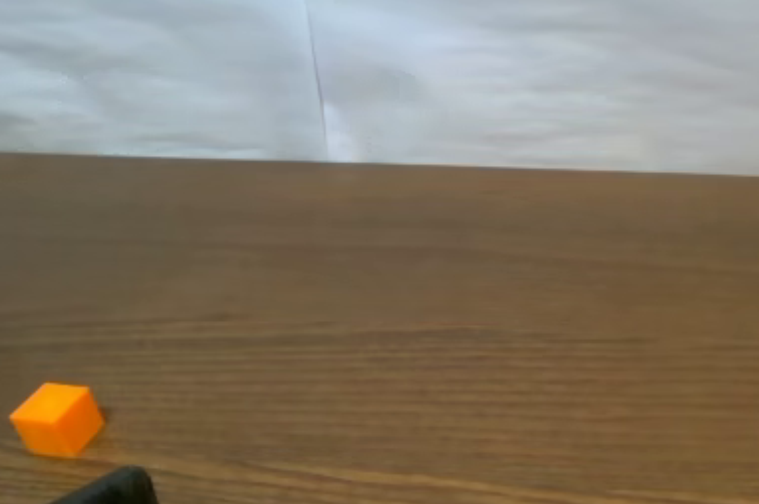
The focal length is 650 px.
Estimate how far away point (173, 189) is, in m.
0.60
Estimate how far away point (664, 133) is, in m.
0.60
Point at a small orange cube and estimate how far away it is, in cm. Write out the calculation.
Location: (56, 419)
Edge pixels: (29, 449), (88, 390)
Size in pixels = sqrt((88 - 29)**2 + (449 - 390)**2) = 83 px
Actual size ~ 4.2 cm
Depth = focal length * actual size / size in pixels = 650 * 4.2 / 83 = 32.9 cm
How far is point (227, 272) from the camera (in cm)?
48.1
